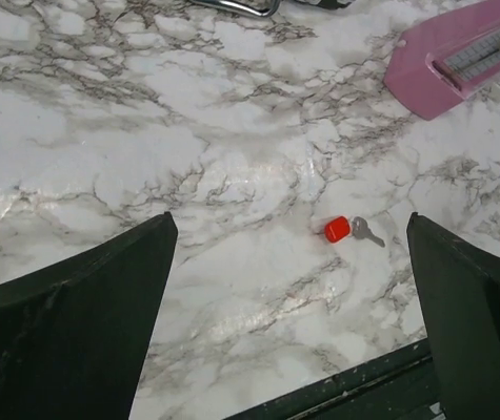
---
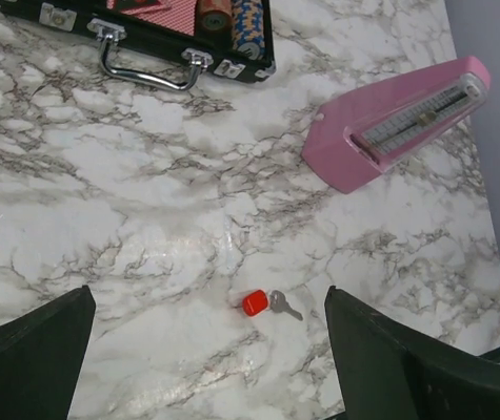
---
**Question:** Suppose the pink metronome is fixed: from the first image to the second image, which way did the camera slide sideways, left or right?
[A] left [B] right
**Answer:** [B] right

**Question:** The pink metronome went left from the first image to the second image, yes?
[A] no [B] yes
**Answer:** [B] yes

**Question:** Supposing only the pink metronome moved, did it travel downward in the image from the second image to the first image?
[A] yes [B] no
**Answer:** [B] no

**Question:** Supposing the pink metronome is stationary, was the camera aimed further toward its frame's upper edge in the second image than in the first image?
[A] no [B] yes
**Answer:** [B] yes

